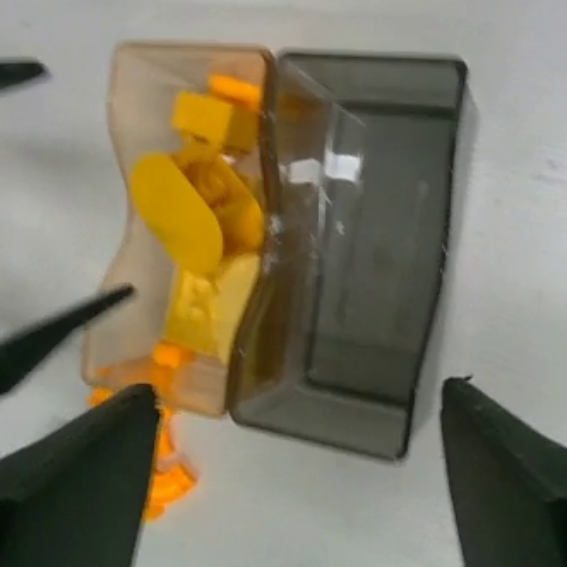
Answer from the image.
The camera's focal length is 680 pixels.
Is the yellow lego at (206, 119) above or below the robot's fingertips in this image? above
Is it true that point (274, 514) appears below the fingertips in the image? yes
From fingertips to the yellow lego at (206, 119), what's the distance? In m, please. 0.214
